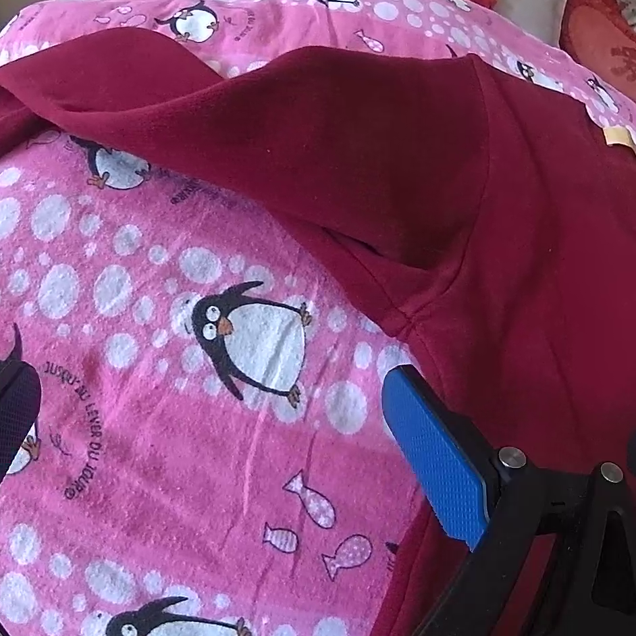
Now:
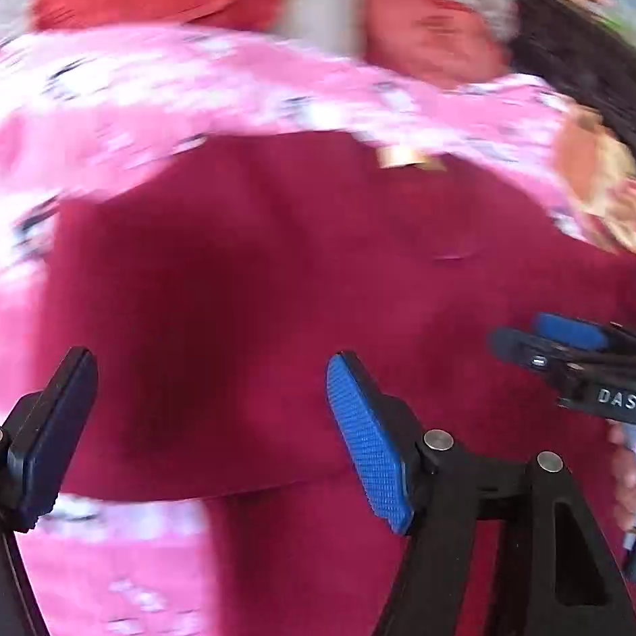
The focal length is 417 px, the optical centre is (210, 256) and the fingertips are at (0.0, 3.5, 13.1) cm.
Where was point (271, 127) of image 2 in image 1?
[514, 73]
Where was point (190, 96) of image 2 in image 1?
[441, 29]
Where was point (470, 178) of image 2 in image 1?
out of view
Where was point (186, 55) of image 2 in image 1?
out of view
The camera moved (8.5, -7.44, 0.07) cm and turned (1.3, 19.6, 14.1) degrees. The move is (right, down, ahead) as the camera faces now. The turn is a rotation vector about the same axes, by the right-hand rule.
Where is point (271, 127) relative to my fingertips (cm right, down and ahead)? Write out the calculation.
Match in image 1: (514, 73)
Lens distortion: too large to triangulate
Depth ≈ 28.9 cm
Right of the camera ≈ 4.4 cm
Down from the camera ≈ -9.4 cm
From the fingertips = (right, down, depth) − fingertips = (4.4, -9.4, 28.9) − (0.0, 3.5, 13.1) = (4.4, -12.9, 15.8) cm
Would closing now pinch that exact spot? no
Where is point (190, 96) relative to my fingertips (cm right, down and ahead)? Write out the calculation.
Match in image 1: (441, 29)
Lens distortion: too large to triangulate
Depth ≈ 28.1 cm
Right of the camera ≈ -1.5 cm
Down from the camera ≈ -11.4 cm
From the fingertips = (right, down, depth) − fingertips = (-1.5, -11.4, 28.1) − (0.0, 3.5, 13.1) = (-1.5, -14.9, 15.0) cm
Would closing now pinch that exact spot? no
